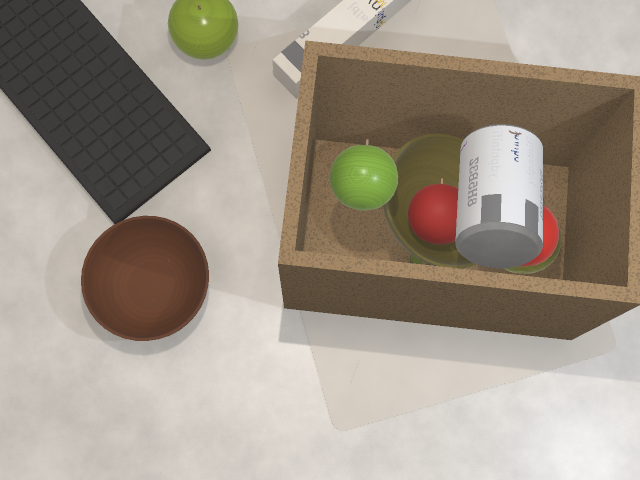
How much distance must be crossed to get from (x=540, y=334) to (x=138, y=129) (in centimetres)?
47.5

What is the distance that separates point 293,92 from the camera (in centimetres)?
105.4

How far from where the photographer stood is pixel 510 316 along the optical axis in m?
0.911

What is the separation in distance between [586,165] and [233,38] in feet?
1.289

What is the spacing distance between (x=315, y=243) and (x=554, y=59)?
341mm

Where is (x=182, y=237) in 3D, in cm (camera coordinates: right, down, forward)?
(-14.1, -0.3, 99.6)

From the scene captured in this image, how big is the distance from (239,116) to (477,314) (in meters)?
0.344

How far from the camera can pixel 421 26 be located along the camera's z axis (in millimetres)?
1086

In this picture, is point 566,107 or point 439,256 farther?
point 439,256

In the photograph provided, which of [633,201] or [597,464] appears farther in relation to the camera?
[597,464]

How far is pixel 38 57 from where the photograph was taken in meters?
1.055

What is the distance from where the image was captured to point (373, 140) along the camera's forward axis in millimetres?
1033

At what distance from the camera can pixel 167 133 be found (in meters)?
1.036

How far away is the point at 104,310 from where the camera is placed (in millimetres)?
984

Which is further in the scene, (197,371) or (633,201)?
(197,371)

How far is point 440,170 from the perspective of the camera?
98.5 centimetres

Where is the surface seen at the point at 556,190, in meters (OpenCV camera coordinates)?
(0.254, -0.053, 1.040)

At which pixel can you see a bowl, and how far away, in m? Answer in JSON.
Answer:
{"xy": [145, 278], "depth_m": 1.012}
